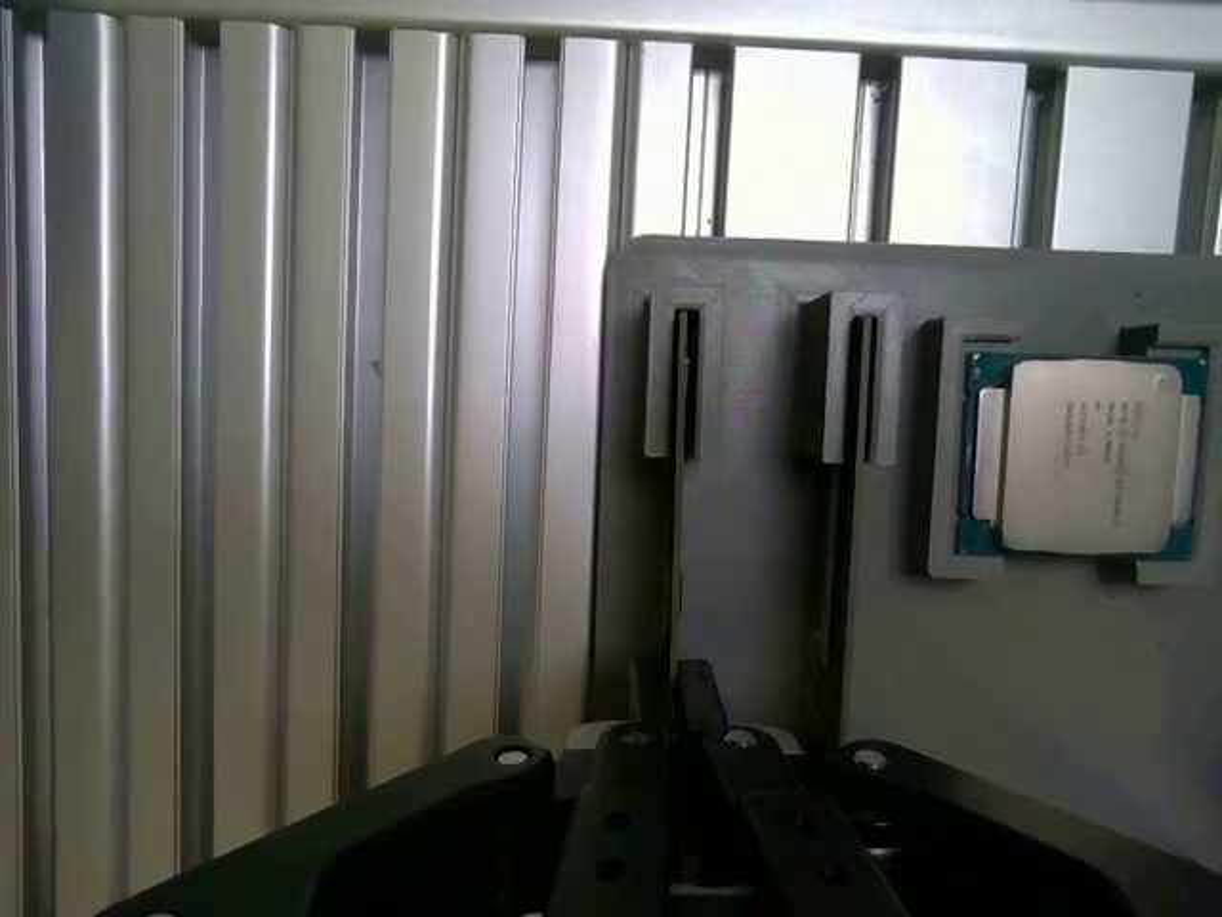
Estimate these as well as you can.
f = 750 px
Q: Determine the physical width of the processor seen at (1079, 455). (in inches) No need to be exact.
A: around 2 inches
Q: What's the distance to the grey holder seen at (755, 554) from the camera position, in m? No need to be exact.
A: around 0.18 meters
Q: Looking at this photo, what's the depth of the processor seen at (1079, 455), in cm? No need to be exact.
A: around 16 centimeters
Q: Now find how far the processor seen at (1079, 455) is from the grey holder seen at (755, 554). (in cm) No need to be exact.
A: around 7 centimeters
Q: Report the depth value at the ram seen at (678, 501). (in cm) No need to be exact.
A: around 17 centimeters
